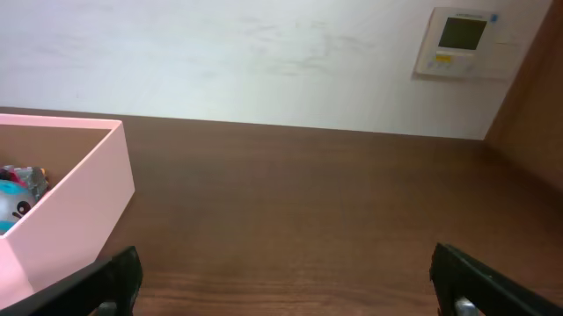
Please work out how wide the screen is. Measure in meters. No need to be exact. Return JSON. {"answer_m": 0.05}
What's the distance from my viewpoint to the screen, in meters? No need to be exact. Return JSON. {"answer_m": 0.55}
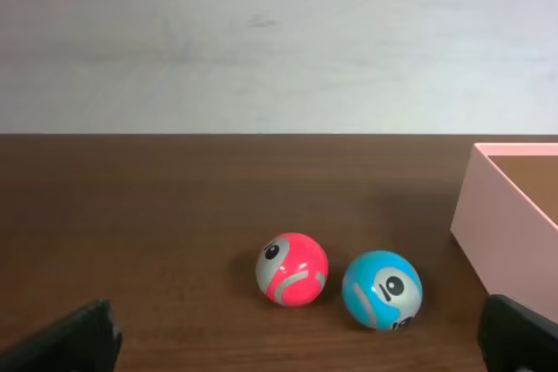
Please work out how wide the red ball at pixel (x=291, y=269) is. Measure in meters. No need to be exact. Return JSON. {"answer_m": 0.06}
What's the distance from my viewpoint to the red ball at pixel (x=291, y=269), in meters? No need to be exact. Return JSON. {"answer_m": 0.28}
